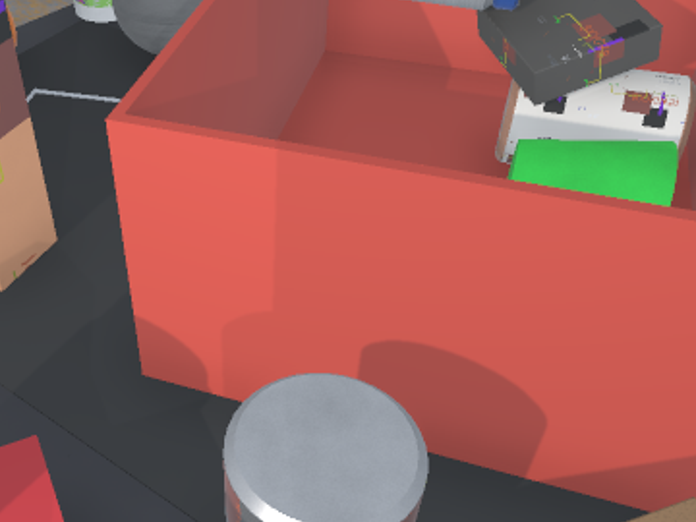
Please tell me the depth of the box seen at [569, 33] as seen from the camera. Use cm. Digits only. 54.7
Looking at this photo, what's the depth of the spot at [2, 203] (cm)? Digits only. 46.0
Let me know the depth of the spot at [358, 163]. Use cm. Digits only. 32.2
